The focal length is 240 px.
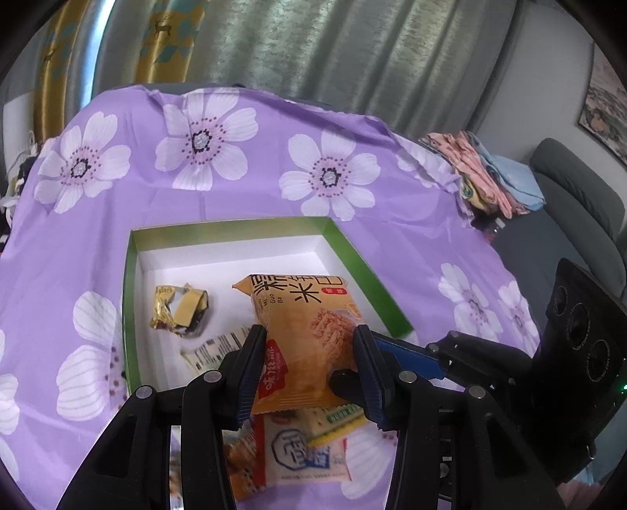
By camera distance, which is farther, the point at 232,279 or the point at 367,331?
the point at 232,279

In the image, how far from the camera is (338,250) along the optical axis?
33.7 centimetres

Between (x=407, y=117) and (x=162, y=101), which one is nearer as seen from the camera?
(x=162, y=101)

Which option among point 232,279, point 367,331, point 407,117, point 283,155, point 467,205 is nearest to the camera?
point 367,331

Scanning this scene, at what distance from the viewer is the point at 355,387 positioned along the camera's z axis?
101 mm

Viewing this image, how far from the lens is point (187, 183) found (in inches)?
17.22

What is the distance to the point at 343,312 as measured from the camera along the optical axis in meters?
0.130

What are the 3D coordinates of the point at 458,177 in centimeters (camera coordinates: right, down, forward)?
(45.1, -27.6, 60.2)

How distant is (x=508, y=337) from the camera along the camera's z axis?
0.416 metres

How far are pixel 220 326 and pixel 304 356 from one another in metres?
0.180

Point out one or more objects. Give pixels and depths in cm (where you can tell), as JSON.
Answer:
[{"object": "crumpled gold wrapper", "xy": [178, 310], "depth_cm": 19.7}, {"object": "barcode", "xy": [214, 349], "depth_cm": 20.9}, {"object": "grey sofa", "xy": [580, 204]}, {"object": "orange rice-cracker packet", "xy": [310, 314], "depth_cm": 12.1}, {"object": "shallow green-rimmed box", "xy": [235, 227], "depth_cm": 28.2}]

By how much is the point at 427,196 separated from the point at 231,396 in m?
0.635

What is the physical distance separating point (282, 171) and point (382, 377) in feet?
1.609

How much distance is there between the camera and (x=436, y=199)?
0.566 meters

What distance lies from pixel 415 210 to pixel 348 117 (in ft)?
0.927

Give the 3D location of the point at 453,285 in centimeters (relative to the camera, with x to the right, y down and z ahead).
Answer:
(30.9, 3.7, 45.7)

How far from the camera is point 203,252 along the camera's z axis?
285 millimetres

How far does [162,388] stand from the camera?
0.586 ft
